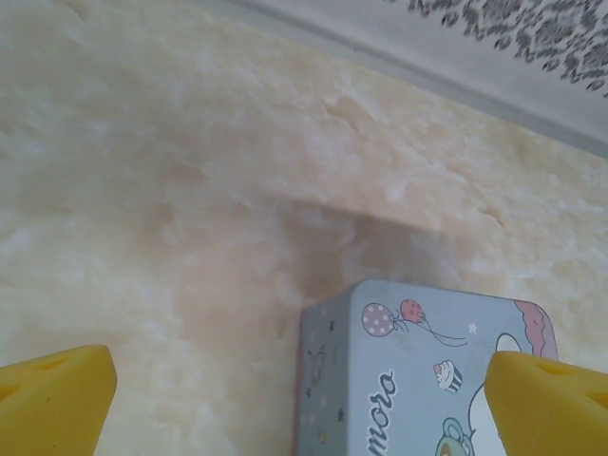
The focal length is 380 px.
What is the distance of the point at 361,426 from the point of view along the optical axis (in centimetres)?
15.5

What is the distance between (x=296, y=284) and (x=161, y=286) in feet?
0.277

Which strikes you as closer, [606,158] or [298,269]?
[298,269]

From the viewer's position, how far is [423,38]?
349mm

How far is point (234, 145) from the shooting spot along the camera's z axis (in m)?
0.266

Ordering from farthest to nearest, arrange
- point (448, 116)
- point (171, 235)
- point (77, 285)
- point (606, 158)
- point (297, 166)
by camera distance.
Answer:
point (606, 158) > point (448, 116) > point (297, 166) > point (171, 235) > point (77, 285)

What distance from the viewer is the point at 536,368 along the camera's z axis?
80mm

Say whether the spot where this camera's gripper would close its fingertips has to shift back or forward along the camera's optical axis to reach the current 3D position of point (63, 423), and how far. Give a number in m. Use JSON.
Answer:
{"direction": "back", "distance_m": 0.018}

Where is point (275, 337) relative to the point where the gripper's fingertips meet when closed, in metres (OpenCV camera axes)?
(-0.014, 0.032, 0.137)

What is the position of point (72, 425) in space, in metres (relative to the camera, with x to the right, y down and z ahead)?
(-0.048, 0.041, 0.079)

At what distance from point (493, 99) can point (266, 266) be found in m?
0.307

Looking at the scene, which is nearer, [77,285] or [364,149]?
[77,285]

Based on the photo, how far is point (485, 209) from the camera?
0.327 meters

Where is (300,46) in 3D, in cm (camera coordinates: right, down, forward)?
(0.3, -15.8, 31.8)

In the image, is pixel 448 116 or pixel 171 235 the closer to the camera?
pixel 171 235

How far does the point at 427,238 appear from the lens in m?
0.294

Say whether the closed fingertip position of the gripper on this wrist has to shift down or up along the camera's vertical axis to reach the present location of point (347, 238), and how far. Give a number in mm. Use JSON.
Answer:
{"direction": "up", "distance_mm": 29}

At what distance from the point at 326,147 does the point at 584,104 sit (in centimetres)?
31.6

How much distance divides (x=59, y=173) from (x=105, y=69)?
0.083 metres

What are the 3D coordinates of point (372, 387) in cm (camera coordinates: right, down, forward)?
(3.3, 6.8, 16.2)

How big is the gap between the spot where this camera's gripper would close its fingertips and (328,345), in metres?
0.099

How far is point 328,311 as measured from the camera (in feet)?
0.648

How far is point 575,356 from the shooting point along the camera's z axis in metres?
0.305

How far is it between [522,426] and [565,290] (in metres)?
0.309

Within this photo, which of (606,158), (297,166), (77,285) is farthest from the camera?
(606,158)

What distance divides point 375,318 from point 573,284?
0.868 feet

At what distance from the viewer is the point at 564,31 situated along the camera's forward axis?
328 millimetres
